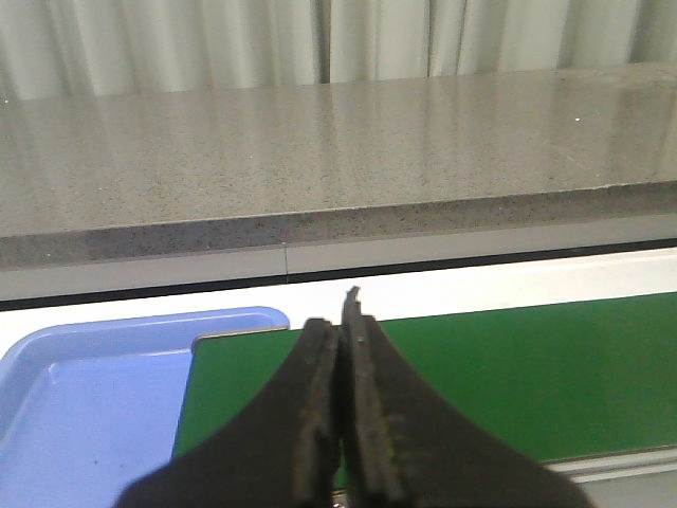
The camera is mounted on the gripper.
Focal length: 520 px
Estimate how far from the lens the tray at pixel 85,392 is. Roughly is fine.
Around 48 centimetres.
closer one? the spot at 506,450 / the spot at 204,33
The spot at 506,450.
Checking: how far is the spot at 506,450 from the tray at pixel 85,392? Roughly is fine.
Around 50 centimetres.
